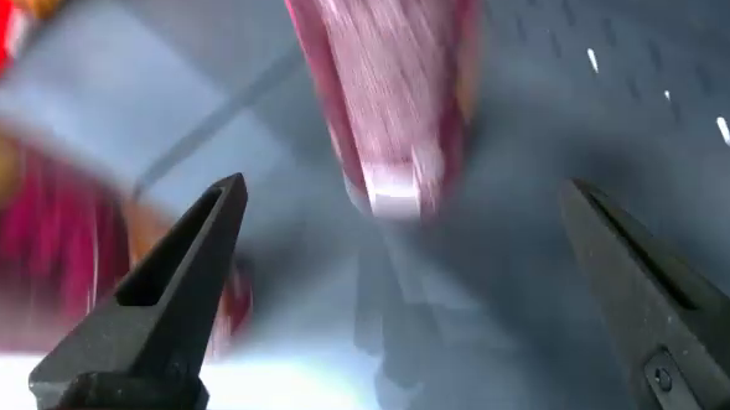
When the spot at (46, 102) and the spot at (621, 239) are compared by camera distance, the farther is the spot at (46, 102).
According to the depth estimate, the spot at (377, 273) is 20.8 cm from the camera.
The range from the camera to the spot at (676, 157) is 21.9 cm.
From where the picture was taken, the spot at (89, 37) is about 30.8 cm away.
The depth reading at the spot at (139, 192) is 24.4 cm.
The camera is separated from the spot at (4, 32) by 30.4 cm.
